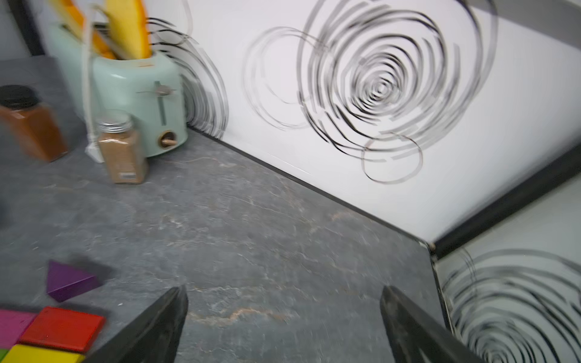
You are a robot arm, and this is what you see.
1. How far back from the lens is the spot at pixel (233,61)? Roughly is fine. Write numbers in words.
Forty-five centimetres
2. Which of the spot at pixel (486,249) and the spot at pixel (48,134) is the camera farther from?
The spot at pixel (486,249)
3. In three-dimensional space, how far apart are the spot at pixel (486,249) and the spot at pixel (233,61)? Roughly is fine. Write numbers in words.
Sixty-four centimetres
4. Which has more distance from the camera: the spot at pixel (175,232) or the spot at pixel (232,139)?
The spot at pixel (232,139)
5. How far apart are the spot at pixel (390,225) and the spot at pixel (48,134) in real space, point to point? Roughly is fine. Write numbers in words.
Seventy centimetres
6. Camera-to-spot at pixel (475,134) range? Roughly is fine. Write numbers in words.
Thirty-eight centimetres
